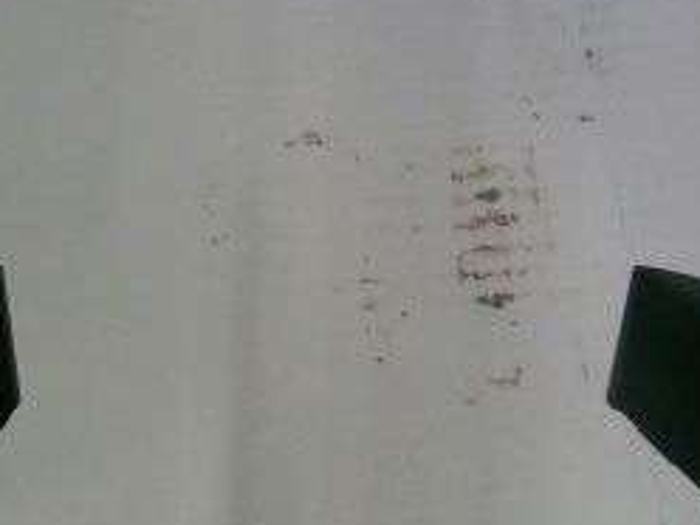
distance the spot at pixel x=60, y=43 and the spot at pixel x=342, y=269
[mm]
About 155 mm.
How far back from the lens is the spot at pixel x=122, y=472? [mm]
Roughly 228 mm from the viewpoint.
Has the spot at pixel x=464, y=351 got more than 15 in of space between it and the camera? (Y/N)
N
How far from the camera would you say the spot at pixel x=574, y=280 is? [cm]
28.2 cm.
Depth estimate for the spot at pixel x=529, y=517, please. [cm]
I'd say 26.2 cm.
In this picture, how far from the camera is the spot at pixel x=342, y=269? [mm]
Around 260 mm.
